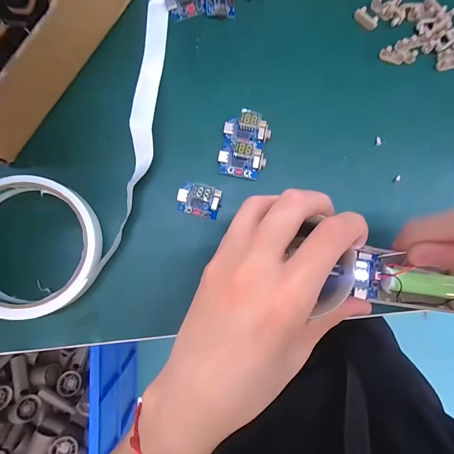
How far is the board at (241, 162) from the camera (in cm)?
21.4
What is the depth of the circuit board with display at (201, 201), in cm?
20.9
